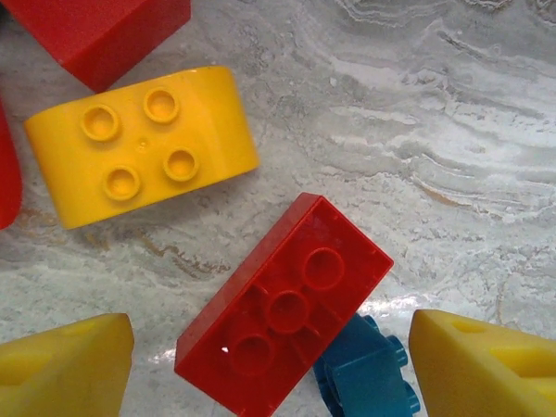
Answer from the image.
Question: Would sliding the small blue lego at (357, 371) a little leftward in the image bring it nearer to the red lego at (260, 334)?
Answer: Yes

Question: If a spotlight sweeping sideways lit the yellow lego at (122, 150) first and then the small blue lego at (357, 371), which way was it moving, left or right?
Answer: Right

Question: Going left to right through the image, is the yellow lego at (122, 150) the first of the red lego at (260, 334) and the yellow lego at (122, 150) you would count?
Answer: Yes

